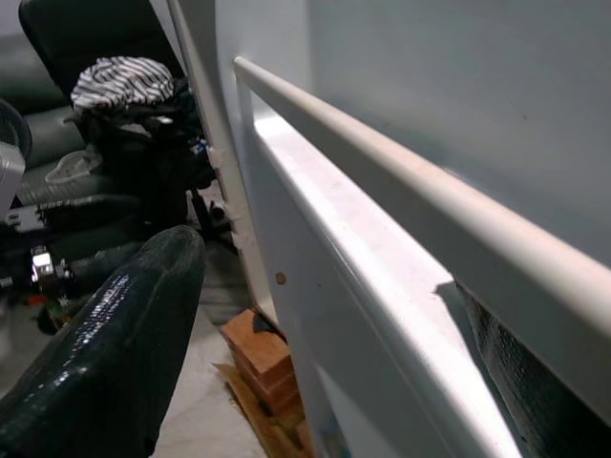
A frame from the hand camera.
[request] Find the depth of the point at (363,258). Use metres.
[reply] About 0.15 m.
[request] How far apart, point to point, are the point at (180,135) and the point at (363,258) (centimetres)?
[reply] About 111 cm.
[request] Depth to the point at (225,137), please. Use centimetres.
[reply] About 73 cm.
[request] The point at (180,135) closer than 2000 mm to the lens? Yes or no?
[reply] Yes.
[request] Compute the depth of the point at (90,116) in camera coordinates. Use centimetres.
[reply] About 107 cm.
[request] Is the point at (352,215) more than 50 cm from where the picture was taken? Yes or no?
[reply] No.
